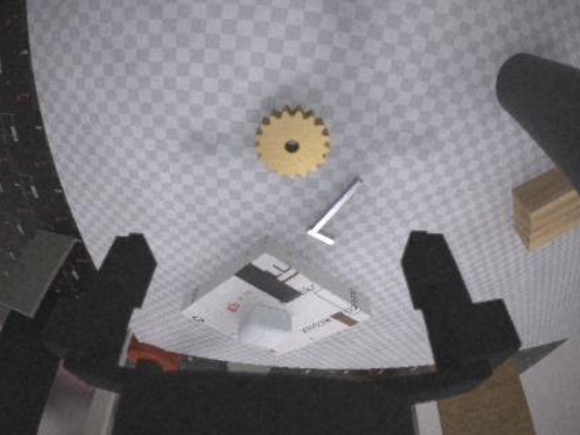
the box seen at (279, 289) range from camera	26 centimetres
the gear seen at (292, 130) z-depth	17 centimetres
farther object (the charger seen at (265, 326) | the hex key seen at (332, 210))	the charger
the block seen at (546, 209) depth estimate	18 centimetres
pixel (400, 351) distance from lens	40 centimetres
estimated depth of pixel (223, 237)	25 centimetres
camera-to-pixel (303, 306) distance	28 centimetres
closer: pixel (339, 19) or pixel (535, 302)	pixel (339, 19)
